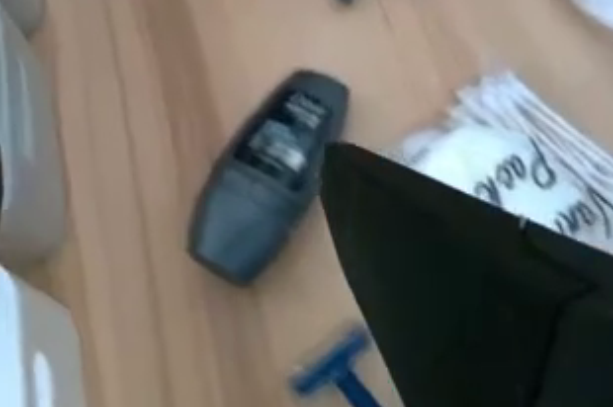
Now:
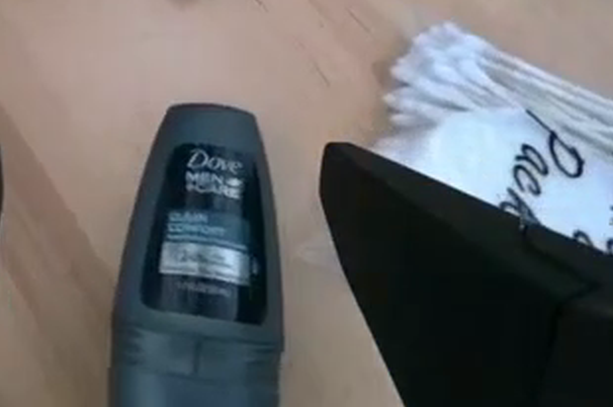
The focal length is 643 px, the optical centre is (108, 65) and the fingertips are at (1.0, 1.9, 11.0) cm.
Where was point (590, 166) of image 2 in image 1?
[558, 185]
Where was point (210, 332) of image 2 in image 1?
[266, 183]
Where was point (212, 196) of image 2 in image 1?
[297, 120]
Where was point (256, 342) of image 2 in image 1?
[290, 200]
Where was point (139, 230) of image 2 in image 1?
[249, 124]
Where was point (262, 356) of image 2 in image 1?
[291, 209]
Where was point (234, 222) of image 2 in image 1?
[305, 138]
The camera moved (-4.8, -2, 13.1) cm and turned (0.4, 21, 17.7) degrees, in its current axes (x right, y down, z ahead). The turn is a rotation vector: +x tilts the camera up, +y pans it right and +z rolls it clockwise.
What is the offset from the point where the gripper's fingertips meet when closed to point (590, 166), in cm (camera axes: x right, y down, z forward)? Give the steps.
In image 1: (558, 185)
Lens distortion: small
With the camera's turn undone = (558, 185) rotated by (-0.4, -21, -17.7) degrees = (284, 83)
Disparity in x = 284 - 590 = -306 px
Pixels from centre = 284 - 108 = 176 px
Depth = (focal length · move right - pixels from centre · move ahead) / disparity = (643 · (-4.8) - 176 · 13.1) / (-306) = (-3086.4 - 2305.6) / (-306) = -5392 / (-306) = 17.6 cm
Right of the camera ≈ 13.4 cm
Down from the camera ≈ 2.8 cm
From the fingertips = (right, down, depth) - fingertips = (13.4, 2.8, 17.6) - (1.0, 1.9, 11.0) = (12.4, 0.9, 6.6) cm
Would the fingertips close on that exact spot? no
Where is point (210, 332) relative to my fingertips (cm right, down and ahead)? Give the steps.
In image 1: (266, 183)
Lens distortion: small
With the camera's turn undone = (266, 183) rotated by (-0.4, -21, -17.7) degrees = (59, 168)
Disparity in y = 168 - 332 = -164 px
Pixels from centre = 168 - 65 = 103 px
Depth = (focal length · move down - pixels from centre · move ahead) / disparity = (643 · (-2) - 103 · 13.1) / (-164) = (-1286 - 1349.3) / (-164) = -2635.3 / (-164) = 16.1 cm
Right of the camera = (x - centre x) · depth / focal length = (210 - 108) · 16.1 / 643 = 2.6 cm
Down from the camera = (y - centre y) · depth / focal length = (332 - 65) · 16.1 / 643 = 6.7 cm
From the fingertips = (right, down, depth) - fingertips = (2.6, 6.7, 16.1) - (1.0, 1.9, 11.0) = (1.6, 4.8, 5.1) cm
Would the fingertips close on that exact spot? no
